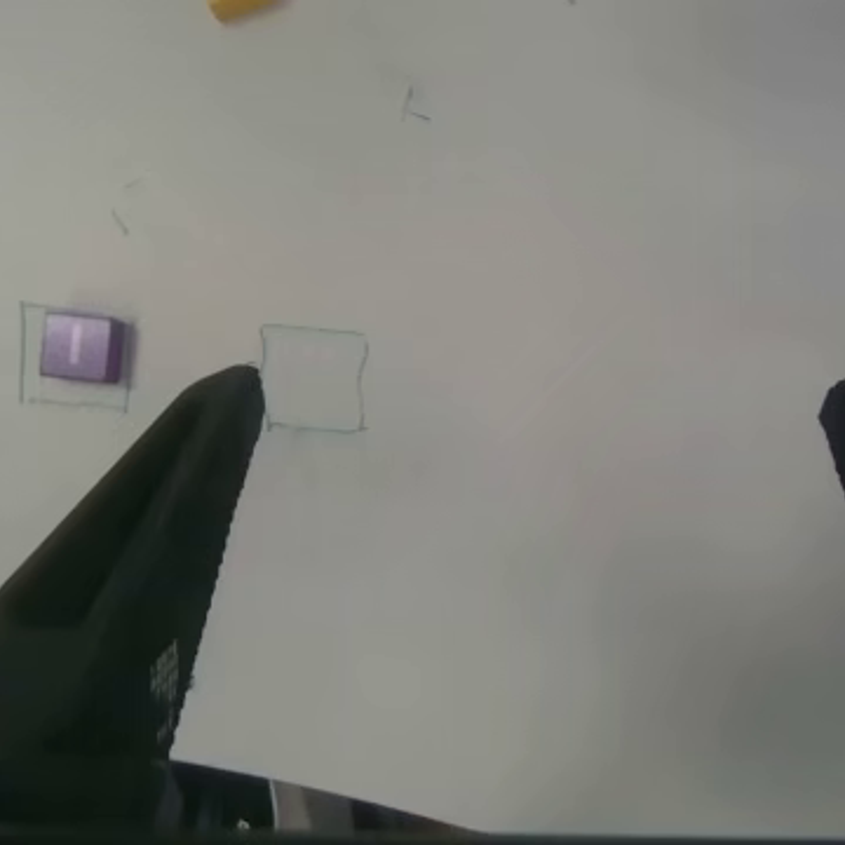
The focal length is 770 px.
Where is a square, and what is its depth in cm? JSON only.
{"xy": [313, 355], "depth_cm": 36.0}
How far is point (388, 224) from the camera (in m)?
0.361
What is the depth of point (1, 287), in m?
0.350
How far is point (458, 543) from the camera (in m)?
0.367
